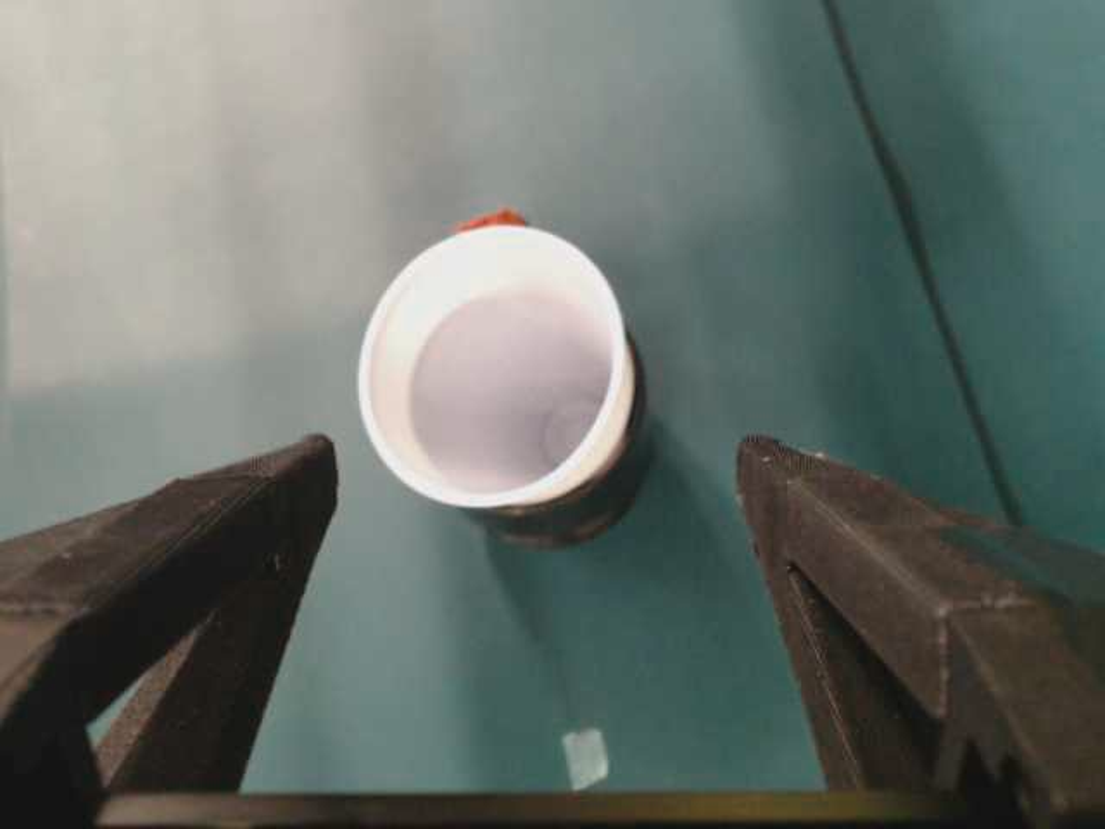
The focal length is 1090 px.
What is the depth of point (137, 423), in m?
0.397
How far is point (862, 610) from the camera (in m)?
0.083
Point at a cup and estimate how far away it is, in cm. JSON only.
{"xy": [501, 380], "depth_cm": 34.8}
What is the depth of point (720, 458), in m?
0.367
